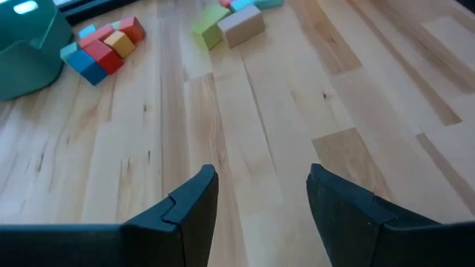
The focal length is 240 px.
<question>Check whether the red block at pixel (98, 50) measures more than 6 cm from side to side.
1: Yes
2: No</question>
<answer>2</answer>
<question>Tell me the width of the blue block at pixel (83, 63) in the real world.
1: 5.4 cm
2: 2.8 cm
3: 1.5 cm</question>
<answer>2</answer>
